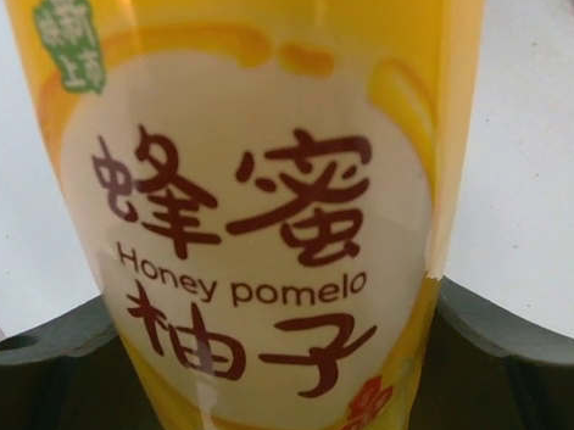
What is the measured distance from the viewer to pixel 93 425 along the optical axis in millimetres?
70

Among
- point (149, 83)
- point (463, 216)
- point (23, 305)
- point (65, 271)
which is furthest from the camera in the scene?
point (23, 305)

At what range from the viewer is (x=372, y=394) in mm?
78

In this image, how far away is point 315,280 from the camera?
6.1cm

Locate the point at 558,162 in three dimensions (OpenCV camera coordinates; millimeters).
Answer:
(146, -28, 249)

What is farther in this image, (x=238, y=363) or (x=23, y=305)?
(x=23, y=305)

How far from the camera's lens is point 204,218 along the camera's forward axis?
0.185ft

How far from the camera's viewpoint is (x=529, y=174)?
25.8 cm

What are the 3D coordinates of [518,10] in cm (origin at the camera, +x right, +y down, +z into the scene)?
(12.2, -10.8, 24.3)

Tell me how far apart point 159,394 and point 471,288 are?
0.807ft

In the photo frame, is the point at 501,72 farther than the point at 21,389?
Yes

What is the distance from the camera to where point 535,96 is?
0.813 feet

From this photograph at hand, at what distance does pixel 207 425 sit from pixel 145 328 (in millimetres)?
21

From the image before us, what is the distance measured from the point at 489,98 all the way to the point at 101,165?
251 mm

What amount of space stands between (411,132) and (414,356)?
46mm

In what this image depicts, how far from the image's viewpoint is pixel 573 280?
25.8cm

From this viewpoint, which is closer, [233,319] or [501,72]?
[233,319]

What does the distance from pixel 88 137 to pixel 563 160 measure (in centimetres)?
25.8

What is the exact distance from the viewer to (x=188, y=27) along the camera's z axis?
0.150 ft

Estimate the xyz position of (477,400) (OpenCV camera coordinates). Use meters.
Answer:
(0.028, 0.027, 0.069)

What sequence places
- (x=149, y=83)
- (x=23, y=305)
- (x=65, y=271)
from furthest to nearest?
(x=23, y=305), (x=65, y=271), (x=149, y=83)

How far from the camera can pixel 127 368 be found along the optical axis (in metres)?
0.083
